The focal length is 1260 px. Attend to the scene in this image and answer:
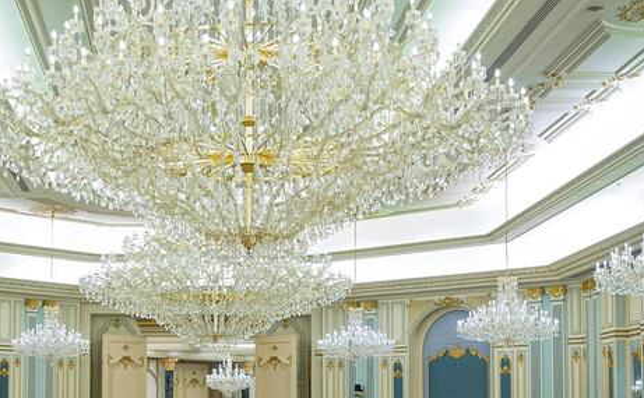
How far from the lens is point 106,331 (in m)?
27.7

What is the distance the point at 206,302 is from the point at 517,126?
8882 mm

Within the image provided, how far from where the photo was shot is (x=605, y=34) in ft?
42.4

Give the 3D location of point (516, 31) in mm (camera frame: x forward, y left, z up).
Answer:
(12532, -1903, 1645)

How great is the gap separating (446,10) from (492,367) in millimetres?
13691

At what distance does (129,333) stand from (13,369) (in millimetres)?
3249

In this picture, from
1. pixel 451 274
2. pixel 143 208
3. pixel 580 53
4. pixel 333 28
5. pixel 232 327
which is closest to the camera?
pixel 333 28

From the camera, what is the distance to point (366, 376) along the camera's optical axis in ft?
87.7

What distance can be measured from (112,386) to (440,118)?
64.6ft

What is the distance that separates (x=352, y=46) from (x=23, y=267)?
19281mm

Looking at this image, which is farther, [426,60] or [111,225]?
[111,225]

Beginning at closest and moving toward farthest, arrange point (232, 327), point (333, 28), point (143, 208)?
point (333, 28), point (143, 208), point (232, 327)

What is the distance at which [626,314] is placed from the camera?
2096 centimetres

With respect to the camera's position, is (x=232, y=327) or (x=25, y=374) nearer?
(x=232, y=327)

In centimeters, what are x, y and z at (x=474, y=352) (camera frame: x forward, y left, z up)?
(2592, -312, -315)

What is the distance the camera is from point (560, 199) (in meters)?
19.7

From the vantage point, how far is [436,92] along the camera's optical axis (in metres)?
9.34

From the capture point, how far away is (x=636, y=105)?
53.8 ft

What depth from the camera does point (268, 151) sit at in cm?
1005

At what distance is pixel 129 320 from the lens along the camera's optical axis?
2821 centimetres

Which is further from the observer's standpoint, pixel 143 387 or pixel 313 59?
pixel 143 387

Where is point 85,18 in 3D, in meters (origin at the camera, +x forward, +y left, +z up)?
(12.79, 2.42, 1.85)

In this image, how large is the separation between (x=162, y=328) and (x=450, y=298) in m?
7.24
